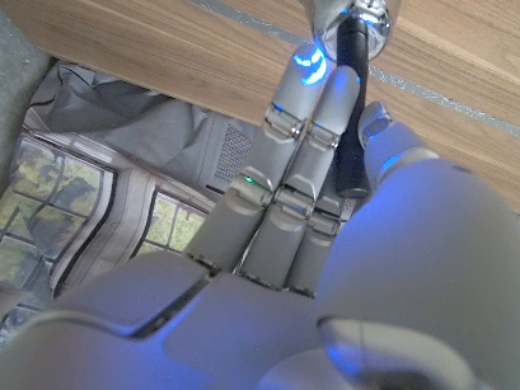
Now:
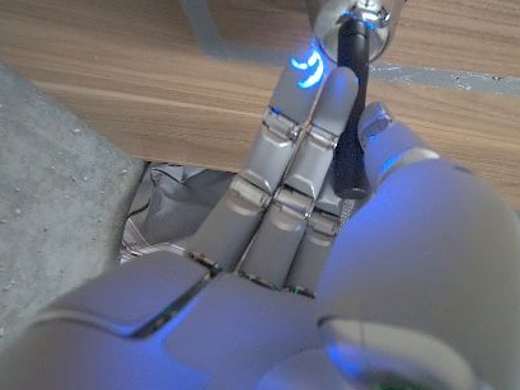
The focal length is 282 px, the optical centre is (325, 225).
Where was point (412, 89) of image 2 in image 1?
[281, 43]
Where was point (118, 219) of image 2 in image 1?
[18, 106]
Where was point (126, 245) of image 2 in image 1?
[28, 129]
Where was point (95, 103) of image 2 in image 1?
out of view
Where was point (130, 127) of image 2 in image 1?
[44, 16]
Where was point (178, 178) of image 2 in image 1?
[88, 81]
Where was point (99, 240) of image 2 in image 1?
out of view
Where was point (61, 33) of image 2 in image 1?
out of view
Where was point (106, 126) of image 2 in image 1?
[16, 8]
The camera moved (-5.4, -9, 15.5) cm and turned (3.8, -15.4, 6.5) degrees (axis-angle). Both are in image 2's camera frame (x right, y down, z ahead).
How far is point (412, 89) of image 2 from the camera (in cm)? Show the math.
In image 1: (281, 43)
Lens distortion: small, but non-square pixels can throw off triangulation
Depth: about 24.6 cm
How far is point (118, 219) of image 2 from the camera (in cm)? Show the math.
In image 1: (18, 106)
Lens distortion: small, but non-square pixels can throw off triangulation
Depth: about 46.7 cm
